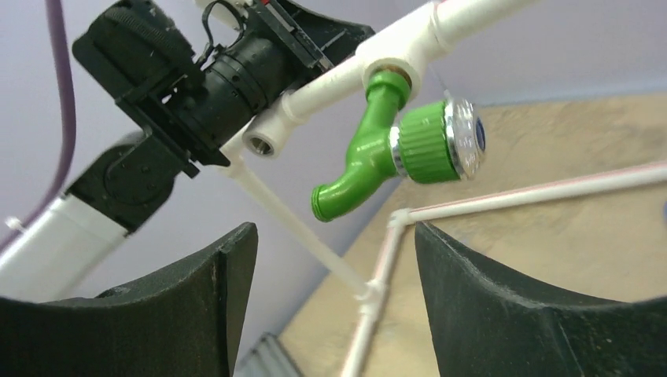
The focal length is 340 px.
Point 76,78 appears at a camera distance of 50.5cm.
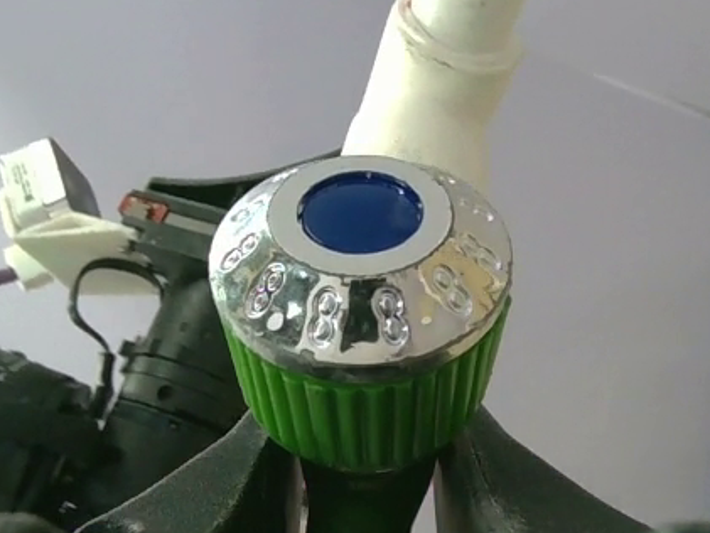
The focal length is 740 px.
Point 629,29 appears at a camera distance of 71.6cm.
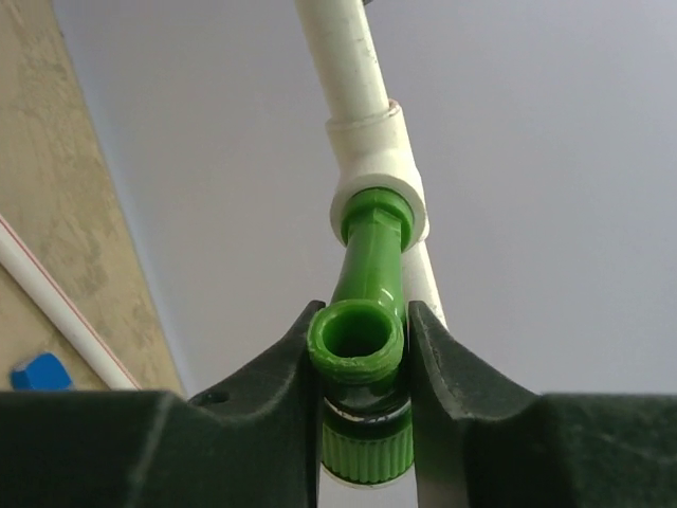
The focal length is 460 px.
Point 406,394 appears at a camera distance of 11.4cm.
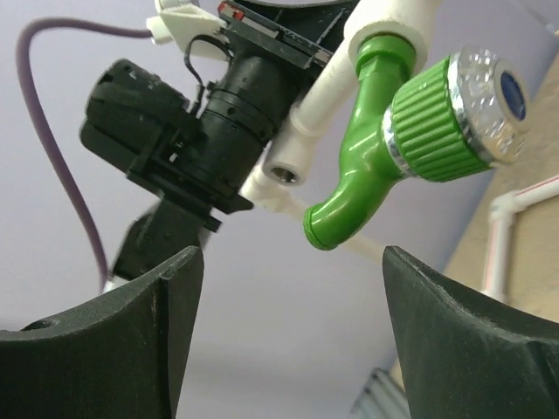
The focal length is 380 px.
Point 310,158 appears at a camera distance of 30.9cm.
